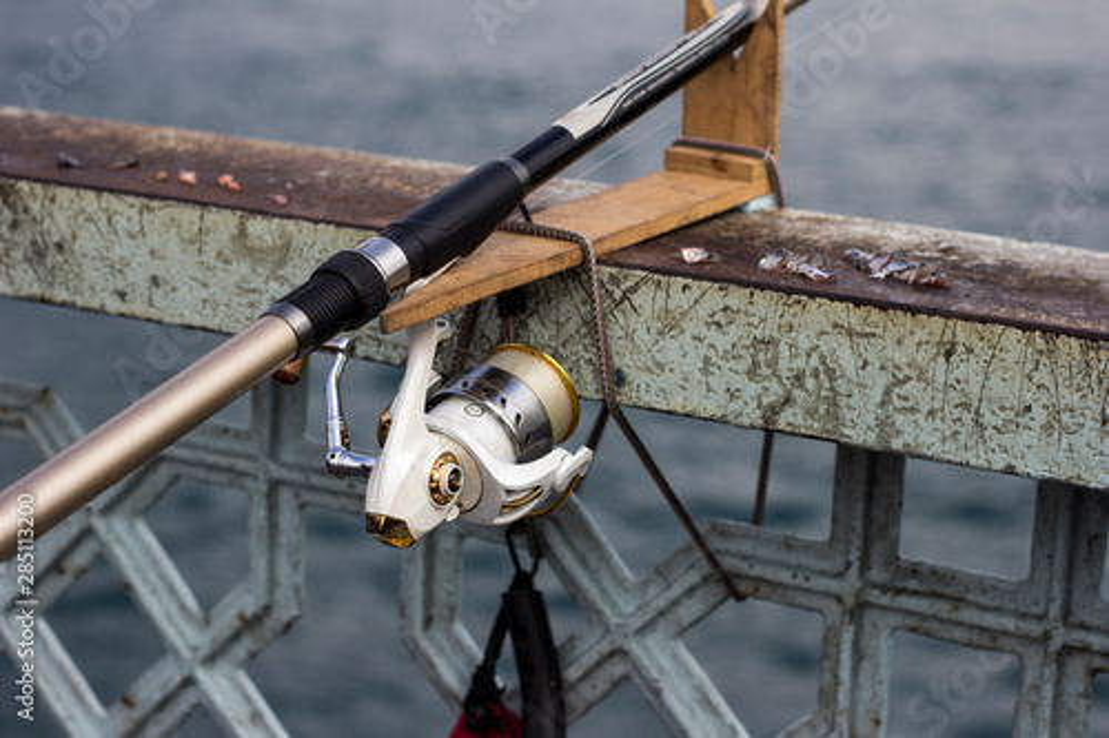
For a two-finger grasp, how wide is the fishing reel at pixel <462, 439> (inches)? 4.1 inches
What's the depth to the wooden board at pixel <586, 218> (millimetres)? 1422 millimetres
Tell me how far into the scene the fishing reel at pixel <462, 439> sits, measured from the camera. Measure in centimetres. 126.2 centimetres
